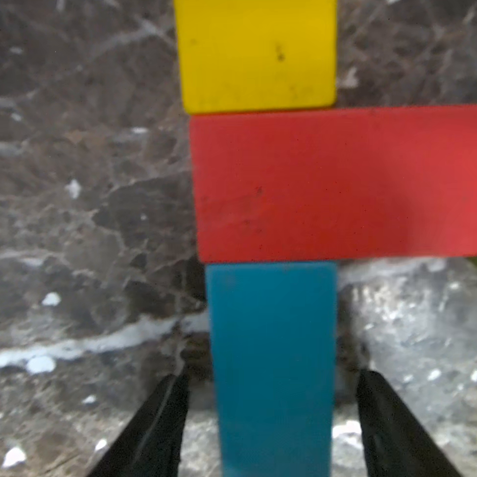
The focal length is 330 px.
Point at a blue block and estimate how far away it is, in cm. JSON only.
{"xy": [272, 303], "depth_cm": 7.2}
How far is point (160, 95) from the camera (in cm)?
7.7
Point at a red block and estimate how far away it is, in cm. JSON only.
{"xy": [344, 182], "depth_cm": 6.5}
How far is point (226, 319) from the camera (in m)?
0.073
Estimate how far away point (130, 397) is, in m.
0.098
